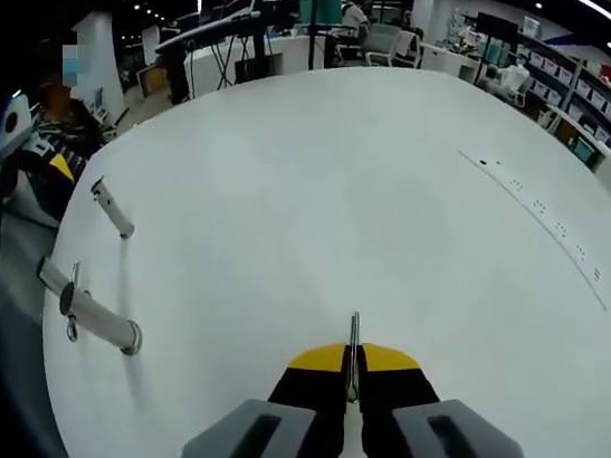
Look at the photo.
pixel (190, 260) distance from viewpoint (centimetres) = 16
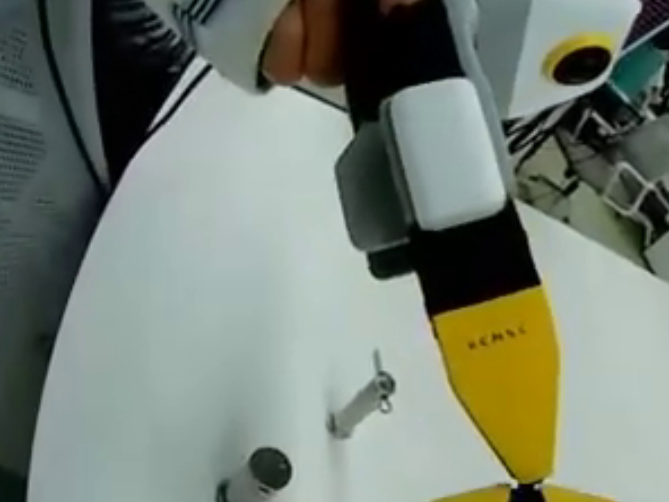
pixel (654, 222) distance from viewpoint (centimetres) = 305
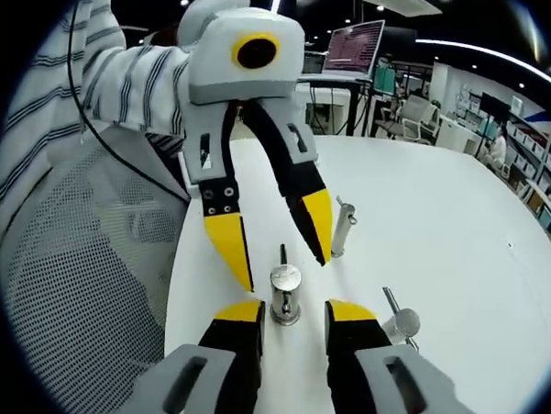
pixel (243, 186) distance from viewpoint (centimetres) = 31
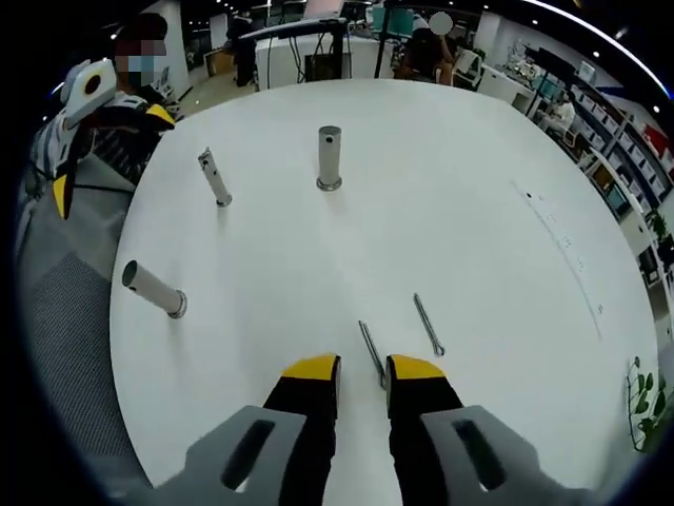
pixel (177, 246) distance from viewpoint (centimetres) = 18
